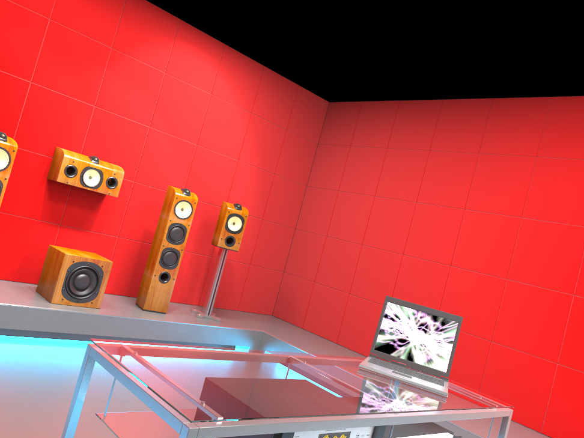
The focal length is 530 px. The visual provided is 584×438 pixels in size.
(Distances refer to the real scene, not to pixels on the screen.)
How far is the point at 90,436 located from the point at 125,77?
3.01m

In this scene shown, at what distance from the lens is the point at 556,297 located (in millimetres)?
3865

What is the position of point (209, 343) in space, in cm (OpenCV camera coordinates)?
(-73, 110, 471)

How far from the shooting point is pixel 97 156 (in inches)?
174

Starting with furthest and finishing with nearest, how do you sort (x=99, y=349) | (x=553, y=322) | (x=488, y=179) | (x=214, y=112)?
1. (x=214, y=112)
2. (x=488, y=179)
3. (x=553, y=322)
4. (x=99, y=349)

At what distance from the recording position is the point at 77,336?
154 inches

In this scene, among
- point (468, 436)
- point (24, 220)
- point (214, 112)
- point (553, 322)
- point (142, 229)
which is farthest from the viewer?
point (214, 112)

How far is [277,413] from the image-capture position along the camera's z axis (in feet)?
4.20

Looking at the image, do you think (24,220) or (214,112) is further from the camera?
(214,112)

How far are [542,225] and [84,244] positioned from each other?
3668mm

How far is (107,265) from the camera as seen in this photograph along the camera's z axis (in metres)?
3.97

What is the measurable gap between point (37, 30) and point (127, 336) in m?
2.38

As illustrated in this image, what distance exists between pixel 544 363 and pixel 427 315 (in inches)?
80.8

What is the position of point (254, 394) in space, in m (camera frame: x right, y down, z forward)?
(-0.10, 0.45, 1.38)

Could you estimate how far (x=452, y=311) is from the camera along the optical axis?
442cm

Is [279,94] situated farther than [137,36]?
Yes

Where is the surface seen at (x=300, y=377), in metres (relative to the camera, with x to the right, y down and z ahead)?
(0.03, 0.50, 1.68)

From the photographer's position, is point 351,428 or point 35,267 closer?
point 351,428

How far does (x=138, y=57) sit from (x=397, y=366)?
11.5 ft

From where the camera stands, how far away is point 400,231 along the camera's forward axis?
16.3 ft

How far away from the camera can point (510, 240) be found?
4.20 meters

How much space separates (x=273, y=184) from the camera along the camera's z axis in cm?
570

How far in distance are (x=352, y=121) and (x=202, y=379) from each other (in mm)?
4668
